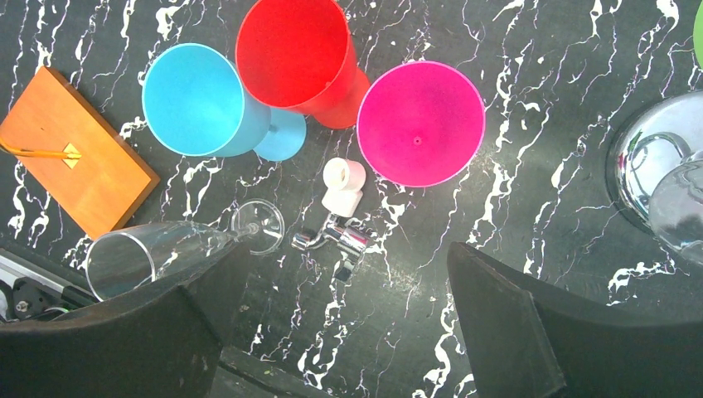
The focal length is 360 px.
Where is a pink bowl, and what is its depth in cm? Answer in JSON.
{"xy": [420, 123], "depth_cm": 32.7}
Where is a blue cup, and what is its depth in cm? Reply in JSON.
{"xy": [208, 120], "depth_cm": 32.6}
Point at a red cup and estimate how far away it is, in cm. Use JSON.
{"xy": [301, 75], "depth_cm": 32.1}
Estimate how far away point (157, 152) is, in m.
0.457
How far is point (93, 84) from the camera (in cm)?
46.7
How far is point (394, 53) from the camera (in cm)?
39.7
